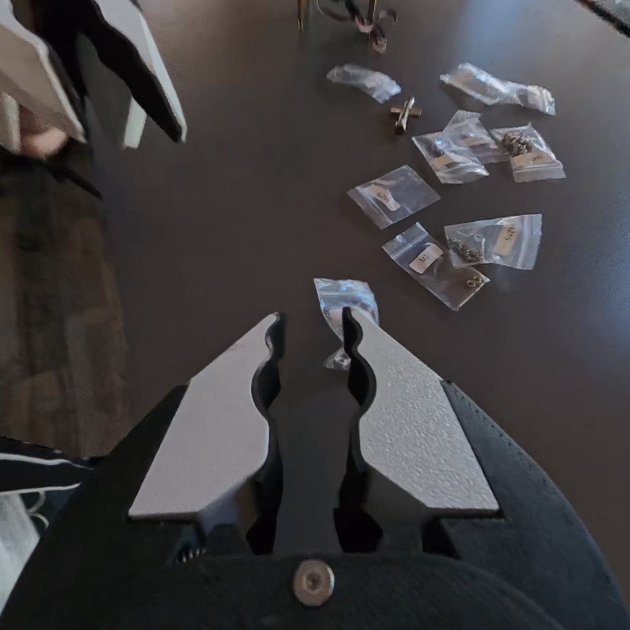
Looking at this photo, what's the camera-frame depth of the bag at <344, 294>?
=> Estimated at 21.3 cm.
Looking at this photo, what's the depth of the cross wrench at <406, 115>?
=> Estimated at 30.5 cm.
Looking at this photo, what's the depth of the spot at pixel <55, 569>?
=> Estimated at 5.2 cm.
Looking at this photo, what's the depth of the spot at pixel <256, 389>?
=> Estimated at 9.2 cm.
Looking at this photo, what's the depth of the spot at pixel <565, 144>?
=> Estimated at 30.9 cm.
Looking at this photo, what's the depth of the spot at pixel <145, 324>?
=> Estimated at 20.0 cm.
